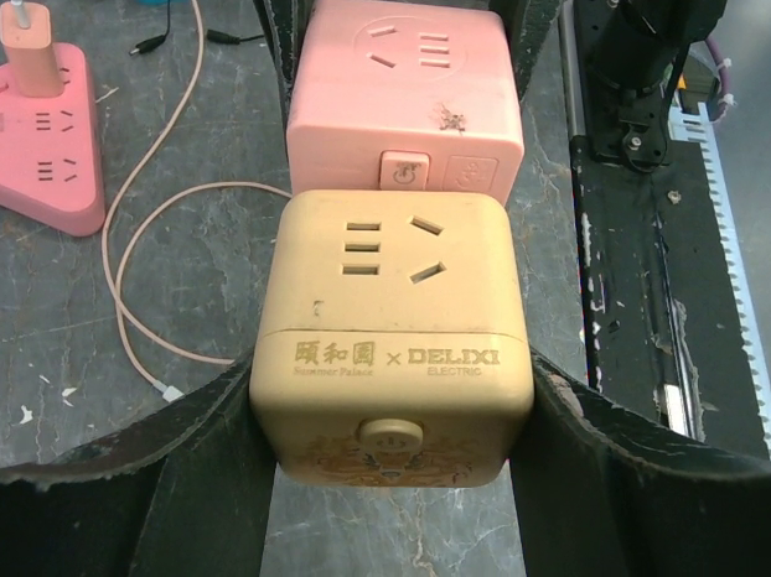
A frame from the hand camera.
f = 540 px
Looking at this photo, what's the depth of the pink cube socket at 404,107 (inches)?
4.9
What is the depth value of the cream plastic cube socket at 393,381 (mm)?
99
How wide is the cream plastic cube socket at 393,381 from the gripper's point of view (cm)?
5.3
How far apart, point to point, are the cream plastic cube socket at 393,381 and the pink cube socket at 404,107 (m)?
0.065
